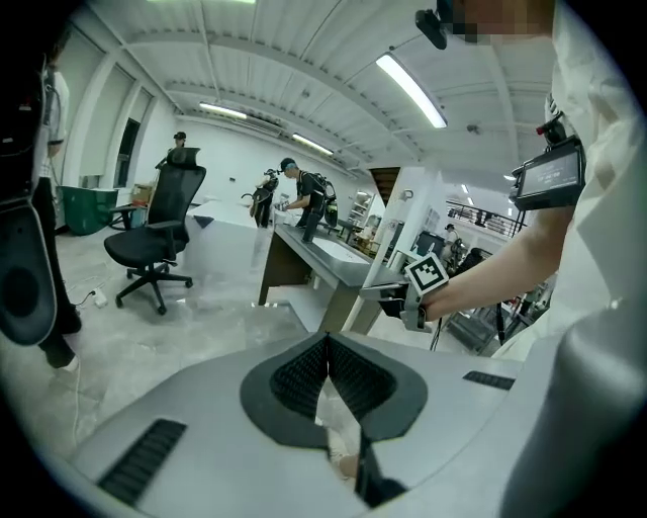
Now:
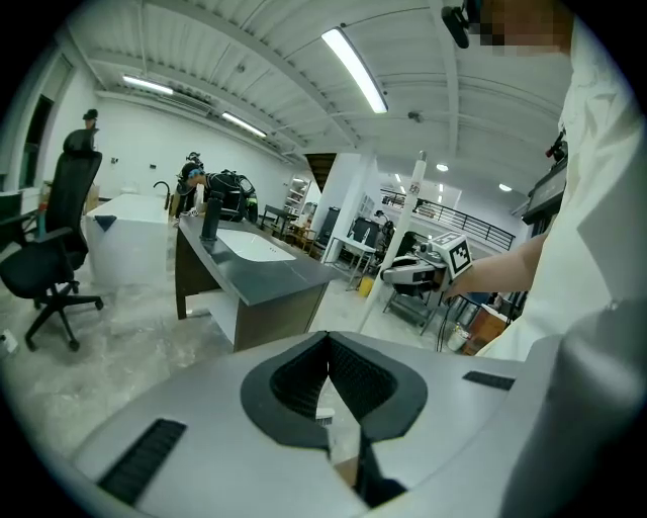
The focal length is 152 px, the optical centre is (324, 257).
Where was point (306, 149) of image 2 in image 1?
[371, 164]
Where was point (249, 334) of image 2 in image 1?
[335, 312]
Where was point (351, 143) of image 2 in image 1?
[414, 157]
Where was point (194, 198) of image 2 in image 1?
[269, 209]
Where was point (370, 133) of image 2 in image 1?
[432, 146]
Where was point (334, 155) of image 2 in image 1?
[398, 169]
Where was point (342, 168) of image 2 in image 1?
[406, 181]
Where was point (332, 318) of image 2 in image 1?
[389, 326]
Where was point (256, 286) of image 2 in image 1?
[351, 276]
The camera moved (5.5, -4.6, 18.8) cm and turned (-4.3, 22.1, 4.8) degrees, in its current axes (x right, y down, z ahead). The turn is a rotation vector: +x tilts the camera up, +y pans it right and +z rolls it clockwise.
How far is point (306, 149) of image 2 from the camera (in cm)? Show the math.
Match in image 1: (371, 164)
Lens distortion: too large to triangulate
Depth ≈ 366.1 cm
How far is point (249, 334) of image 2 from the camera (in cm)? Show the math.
Match in image 1: (335, 312)
Lens distortion: too large to triangulate
Depth ≈ 40.3 cm
